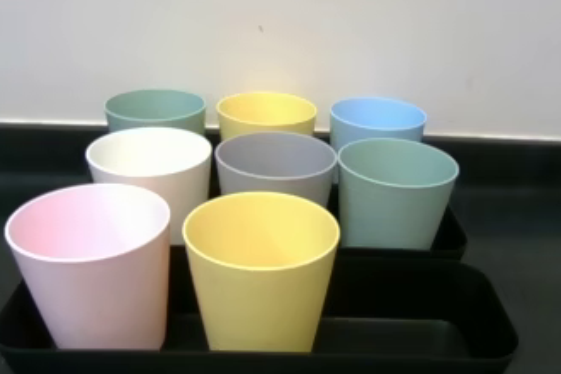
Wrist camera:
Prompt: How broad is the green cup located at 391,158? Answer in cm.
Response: 6.6

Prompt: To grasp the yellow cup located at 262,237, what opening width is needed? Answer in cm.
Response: 6.4

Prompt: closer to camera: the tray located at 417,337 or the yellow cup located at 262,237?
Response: yellow cup

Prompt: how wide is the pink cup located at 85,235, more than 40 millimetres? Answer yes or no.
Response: Yes

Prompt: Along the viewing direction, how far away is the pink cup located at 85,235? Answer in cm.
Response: 29.6

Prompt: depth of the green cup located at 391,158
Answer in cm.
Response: 37.8

